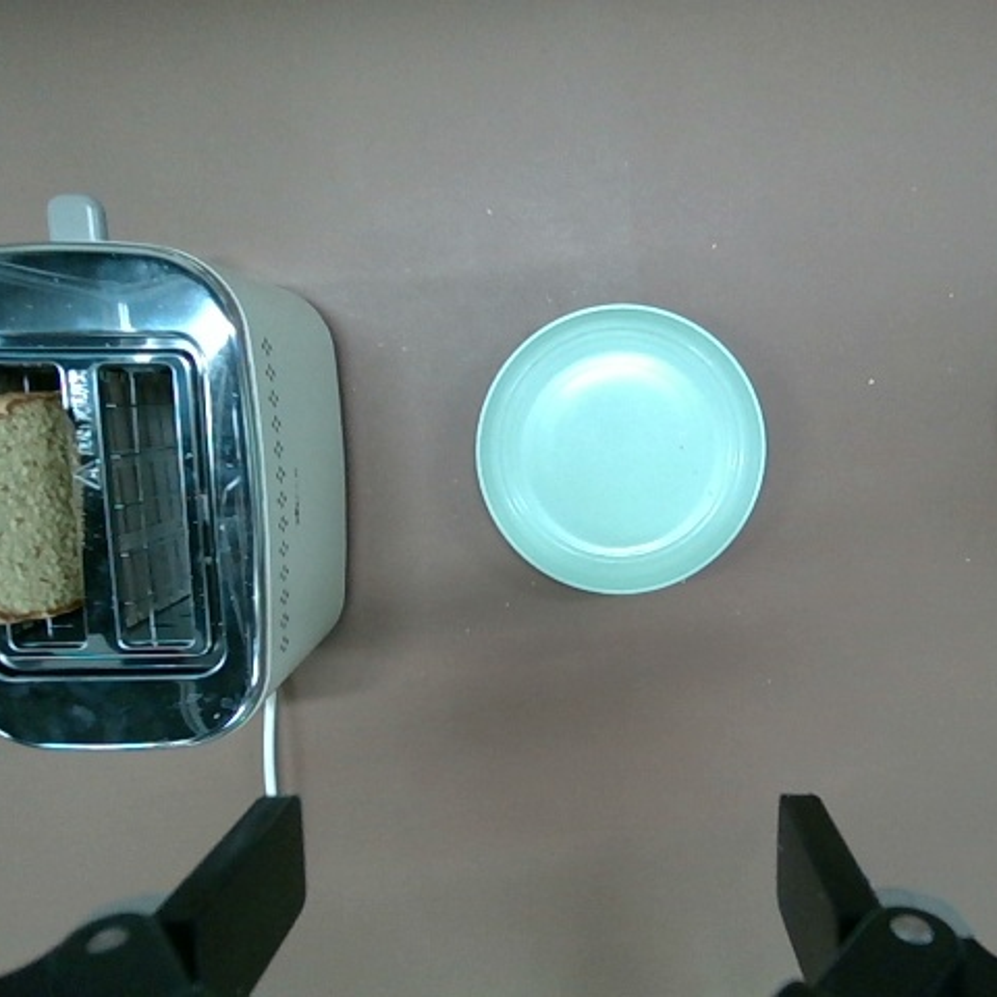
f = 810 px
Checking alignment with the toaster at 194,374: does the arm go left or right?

left

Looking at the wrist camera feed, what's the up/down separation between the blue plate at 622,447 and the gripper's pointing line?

up 6.9 centimetres

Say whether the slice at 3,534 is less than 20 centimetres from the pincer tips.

no

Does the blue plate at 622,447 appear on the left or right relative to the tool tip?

right

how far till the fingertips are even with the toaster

~22.7 centimetres

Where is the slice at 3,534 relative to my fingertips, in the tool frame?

left 25.7 centimetres; up 3.3 centimetres; forward 19.9 centimetres

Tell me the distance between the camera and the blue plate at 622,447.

~57.0 centimetres

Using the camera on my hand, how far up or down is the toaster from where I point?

up 10.6 centimetres

